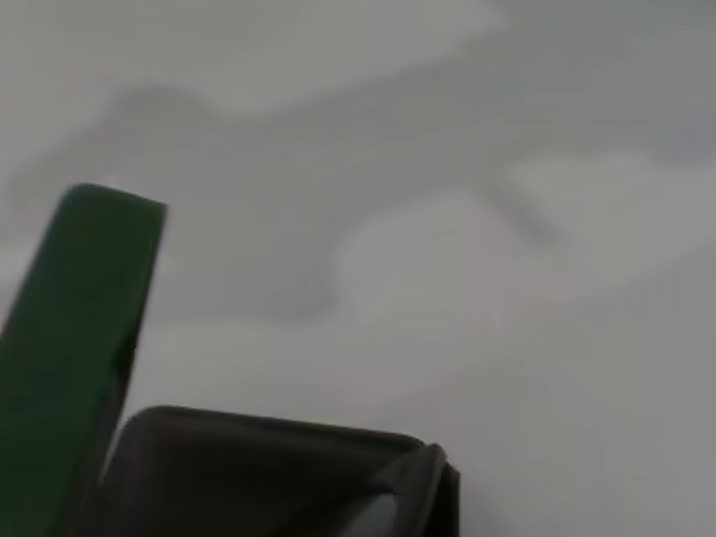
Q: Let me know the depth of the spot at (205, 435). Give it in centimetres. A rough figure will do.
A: I'd say 23 cm.
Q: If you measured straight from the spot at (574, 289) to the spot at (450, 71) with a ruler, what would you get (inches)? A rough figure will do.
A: ~3 in
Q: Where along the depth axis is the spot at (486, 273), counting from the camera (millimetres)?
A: 291 mm from the camera.
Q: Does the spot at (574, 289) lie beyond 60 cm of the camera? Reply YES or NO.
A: NO
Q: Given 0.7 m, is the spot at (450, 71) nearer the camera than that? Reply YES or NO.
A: YES
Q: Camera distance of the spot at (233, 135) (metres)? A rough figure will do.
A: I'd say 0.32 m.
